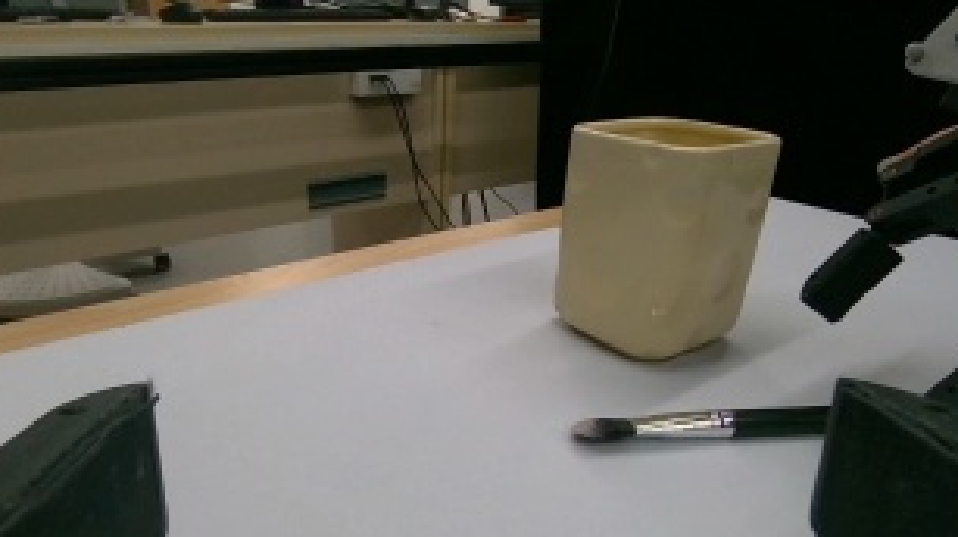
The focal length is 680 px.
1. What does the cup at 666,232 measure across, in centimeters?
My estimate is 10 centimeters.
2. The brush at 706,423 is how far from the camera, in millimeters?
It's roughly 292 millimeters from the lens.
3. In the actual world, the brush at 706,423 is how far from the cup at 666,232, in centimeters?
About 9 centimeters apart.
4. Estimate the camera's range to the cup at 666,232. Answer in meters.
Its depth is about 0.32 meters.
